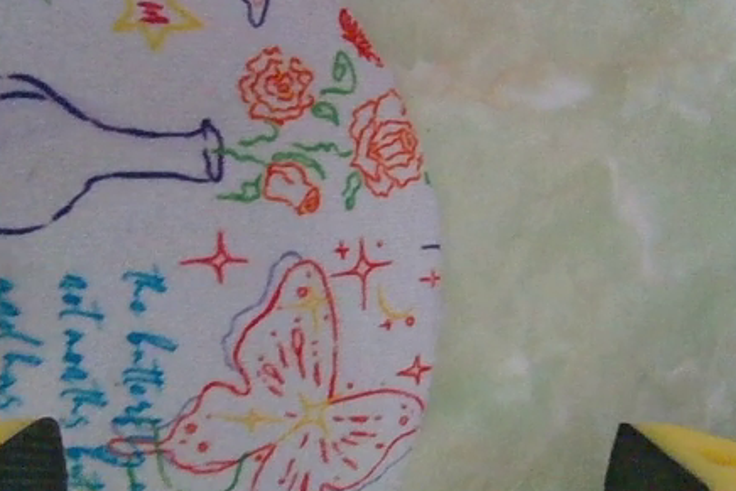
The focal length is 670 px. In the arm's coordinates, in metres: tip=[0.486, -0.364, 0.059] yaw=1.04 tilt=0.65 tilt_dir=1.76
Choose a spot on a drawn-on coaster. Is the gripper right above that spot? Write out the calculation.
Drawn-on coaster: at (110, 193)
Where the gripper would land: (240, 344)
Error right in the image ≈ -0.024 m
Error up in the image ≈ 0.030 m
Image right, in the arm's axes = (cos(yaw), sin(yaw)) = (cos(1.04), sin(1.04)) = (0.506, 0.862)
Image up, in the arm's axes = (-sin(yaw), cos(yaw)) = (-0.862, 0.506)
Move = error right × image right + error up × image up = -0.024 × (0.506, 0.862) + 0.030 × (-0.862, 0.506) = (-0.038, -0.006) m
New position = tip + move = (0.486, -0.364) + (-0.038, -0.006) = (0.448, -0.370) m
Length of the move = √((-0.038)² + (-0.006)²) = 0.038 m
Lined up (within 0.02 m)? 0.038 ≥ 0.02, so no
